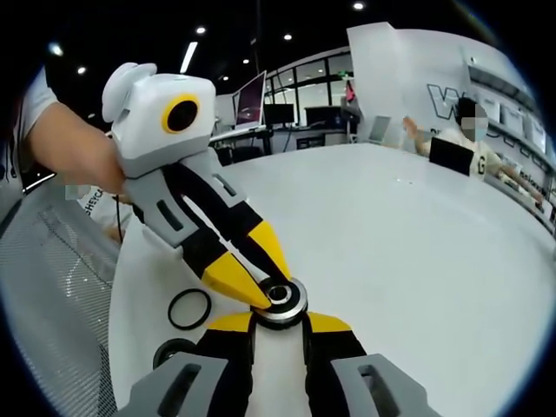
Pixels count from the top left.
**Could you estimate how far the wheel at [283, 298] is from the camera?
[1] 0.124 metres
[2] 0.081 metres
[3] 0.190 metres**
1

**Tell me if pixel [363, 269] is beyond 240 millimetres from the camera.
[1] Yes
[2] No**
2

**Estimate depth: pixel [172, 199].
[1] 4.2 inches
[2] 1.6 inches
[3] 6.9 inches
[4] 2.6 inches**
1

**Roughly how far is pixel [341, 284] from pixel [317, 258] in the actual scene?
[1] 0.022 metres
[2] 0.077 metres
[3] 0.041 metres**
3

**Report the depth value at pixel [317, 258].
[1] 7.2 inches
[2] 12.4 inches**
1

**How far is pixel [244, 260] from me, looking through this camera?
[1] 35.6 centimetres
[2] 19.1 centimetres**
2

